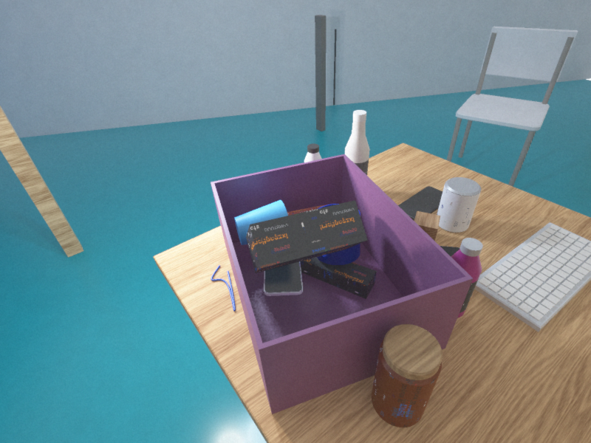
(1) Along the viewing direction, how far away is the keyboard located at (539, 275)?
Solution: 659 millimeters
(2) Along the viewing direction, how far away is the jar located at (405, 374)?
Solution: 396 millimeters
(3) Along the viewing direction, how far away is the phone located at (422, 201)?
Solution: 883 millimeters
(4) Along the viewing direction, how far away is pixel (402, 424)?
Solution: 465 millimeters
(5) Along the viewing direction, how far away is pixel (43, 318)?
Solution: 1550 millimeters
(6) Along the viewing direction, how far away is pixel (447, 222)?
Solution: 784 millimeters
